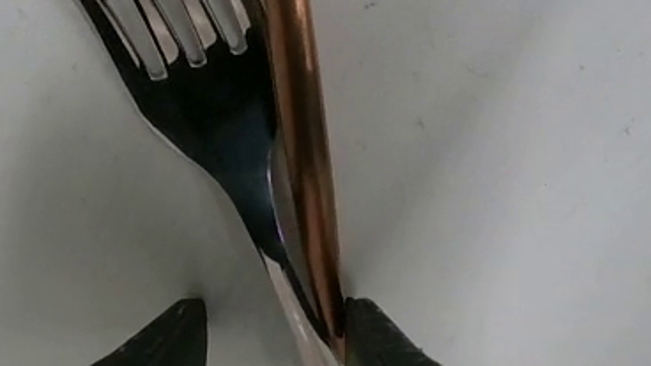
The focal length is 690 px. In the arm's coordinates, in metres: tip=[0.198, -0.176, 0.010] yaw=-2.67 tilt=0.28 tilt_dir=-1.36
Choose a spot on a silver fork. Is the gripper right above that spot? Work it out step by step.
Silver fork: pixel (199, 85)
Spot straight below the gripper: (269, 309)
Error right in the picture ~ -0.011 m
Error up in the picture ~ 0.054 m
Picture right, in the arm's axes = (cos(yaw), sin(yaw)) = (cos(-2.67), sin(-2.67)) = (-0.891, -0.454)
Picture up, in the arm's axes = (-sin(yaw), cos(yaw)) = (0.454, -0.891)
Move = error right * picture right + error up * picture up = -0.011 * (-0.891, -0.454) + 0.054 * (0.454, -0.891) = (0.034, -0.043) m
Target = tip + move = (0.198, -0.176) + (0.034, -0.043) = (0.232, -0.219) m
Distance to move = sqrt(0.034**2 + (-0.043)**2) = 0.055 m
Lined up (within 0.02 m)? 0.055 >= 0.02, so no
